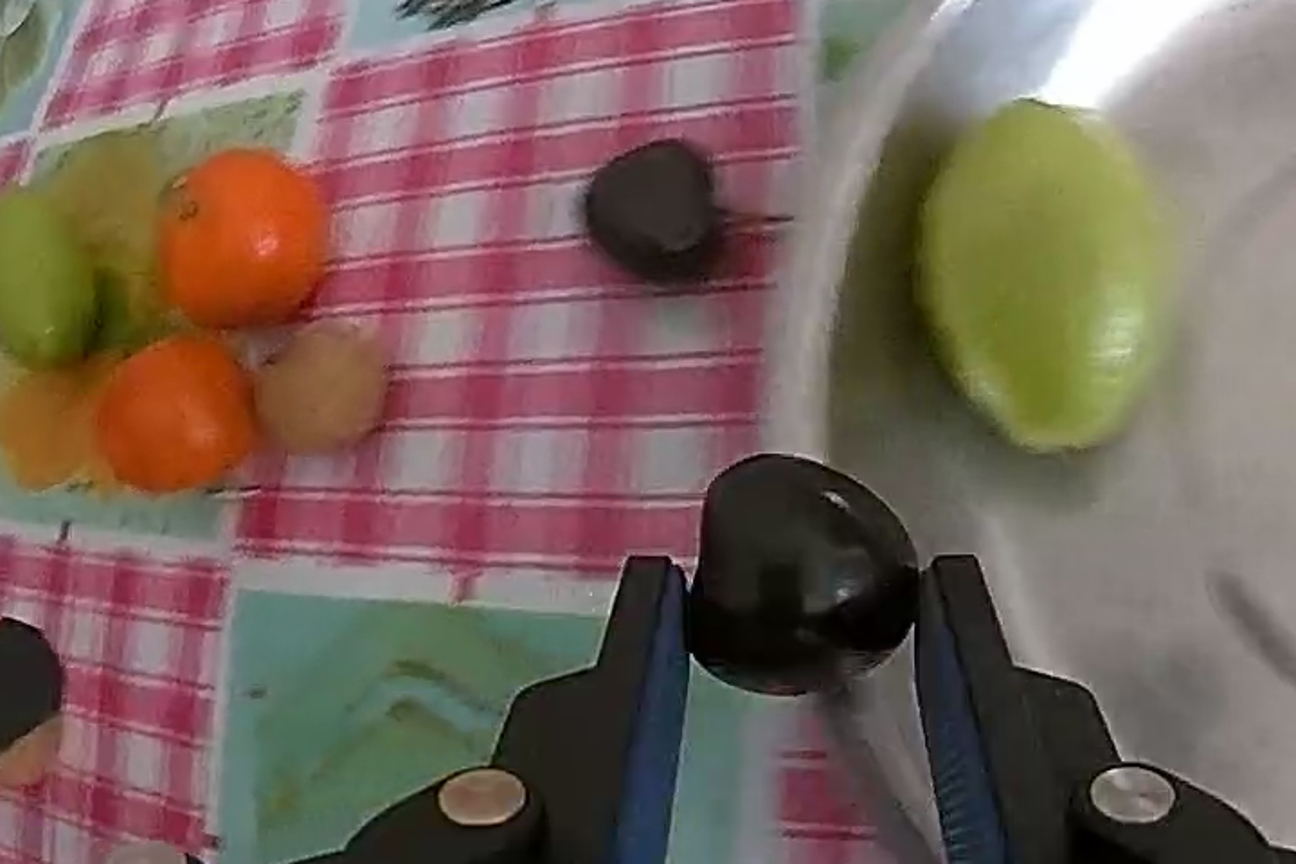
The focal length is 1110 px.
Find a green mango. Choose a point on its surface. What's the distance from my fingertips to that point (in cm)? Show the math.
Where the fingertips would meet: at (797, 610), depth: about 12.9 cm
Green mango: at (1041, 292), depth: about 15.6 cm
Forward = object depth - fingertip depth = 15.6 - 12.9 = 2.7 cm
Right of the fingertips: about 3.5 cm
Down from the fingertips: about -3.8 cm
Total distance = sqrt(forward^2 + right^2 + down^2) = sqrt(2.7^2 + 3.5^2 + (-3.8)^2) = 5.8 cm
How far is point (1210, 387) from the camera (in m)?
0.17
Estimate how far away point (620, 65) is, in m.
0.23
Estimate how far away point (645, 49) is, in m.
0.23
